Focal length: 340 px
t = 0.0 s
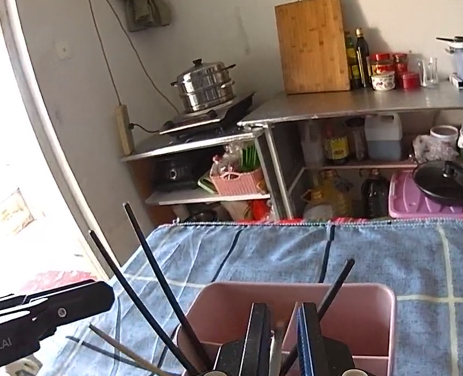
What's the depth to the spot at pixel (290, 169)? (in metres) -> 1.4 m
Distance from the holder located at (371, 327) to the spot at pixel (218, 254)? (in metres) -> 0.4 m
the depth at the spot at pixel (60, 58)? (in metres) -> 1.3 m
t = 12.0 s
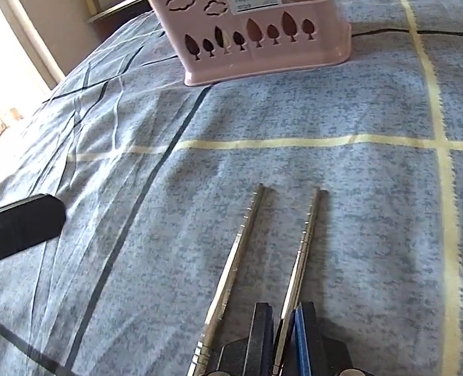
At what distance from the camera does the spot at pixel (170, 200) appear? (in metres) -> 0.2 m
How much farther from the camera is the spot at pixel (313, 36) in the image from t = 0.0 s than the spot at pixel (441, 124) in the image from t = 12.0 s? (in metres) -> 1.2 m
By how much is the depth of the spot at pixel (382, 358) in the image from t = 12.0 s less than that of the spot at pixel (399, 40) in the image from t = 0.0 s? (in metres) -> 1.1 m
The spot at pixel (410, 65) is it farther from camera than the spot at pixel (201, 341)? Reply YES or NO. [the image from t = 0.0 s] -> YES
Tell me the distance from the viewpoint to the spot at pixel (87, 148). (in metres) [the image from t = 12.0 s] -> 0.3 m
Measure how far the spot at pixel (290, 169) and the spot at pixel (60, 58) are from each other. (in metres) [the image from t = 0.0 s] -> 1.1 m
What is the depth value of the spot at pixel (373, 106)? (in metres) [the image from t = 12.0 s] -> 0.2 m
